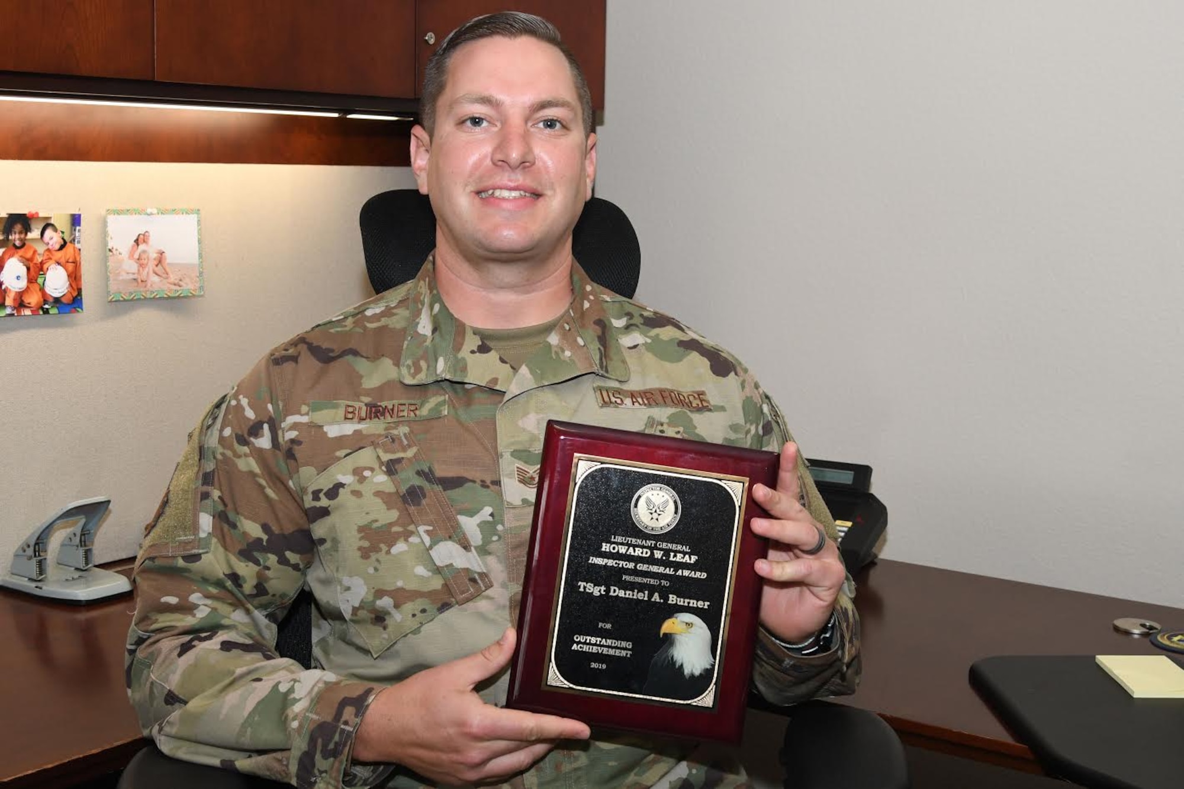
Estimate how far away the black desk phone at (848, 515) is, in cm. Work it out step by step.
Edge pixels: (812, 458), (857, 577)
Real size across the view ≈ 21.6 cm
Size in the image = sqrt((857 - 812)^2 + (577 - 458)^2) = 127 px
Focal length ≈ 1200 px
Distance = focal length * real size / size in the image = 1200 * 21.6 / 127 = 204.1 cm
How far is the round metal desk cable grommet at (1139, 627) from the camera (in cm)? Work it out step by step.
Edge pixels: (1112, 625), (1160, 629)
Real size across the view ≈ 7.1 cm
Size in the image = sqrt((1160 - 1112)^2 + (629 - 625)^2) = 48 px
Distance = focal length * real size / size in the image = 1200 * 7.1 / 48 = 177.5 cm
